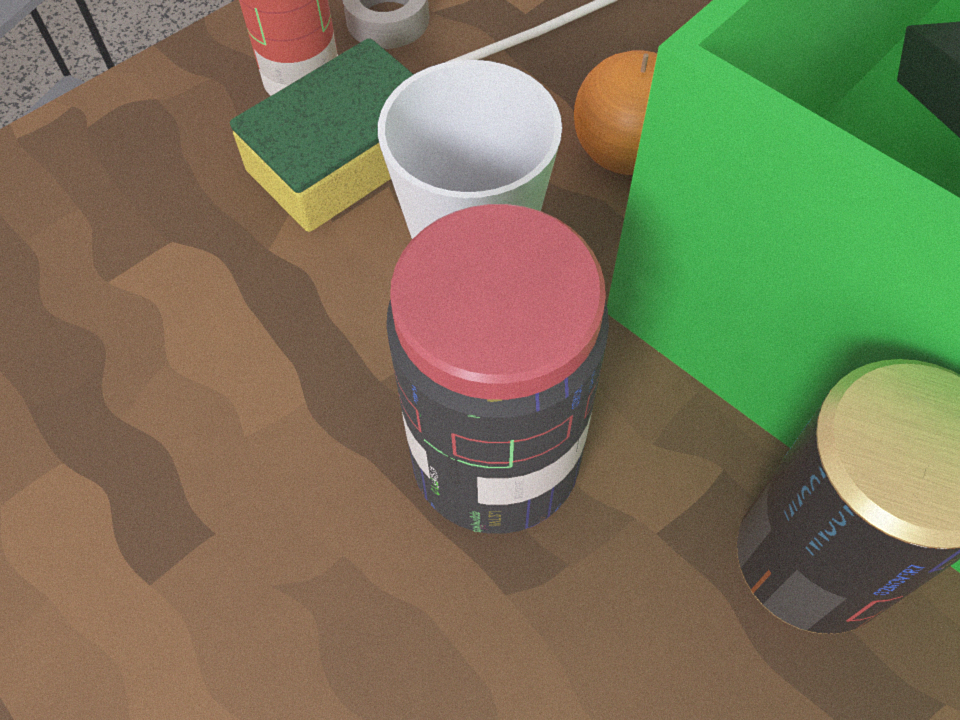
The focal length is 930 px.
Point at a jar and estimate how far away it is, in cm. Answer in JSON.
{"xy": [497, 362], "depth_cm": 28.8}
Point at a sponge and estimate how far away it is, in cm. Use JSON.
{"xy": [322, 134], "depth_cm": 47.4}
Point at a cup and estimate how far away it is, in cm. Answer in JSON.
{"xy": [468, 139], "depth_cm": 45.2}
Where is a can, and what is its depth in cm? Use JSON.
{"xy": [860, 500], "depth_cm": 28.8}
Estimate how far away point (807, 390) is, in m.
0.388
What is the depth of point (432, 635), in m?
0.387
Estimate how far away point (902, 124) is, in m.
0.519
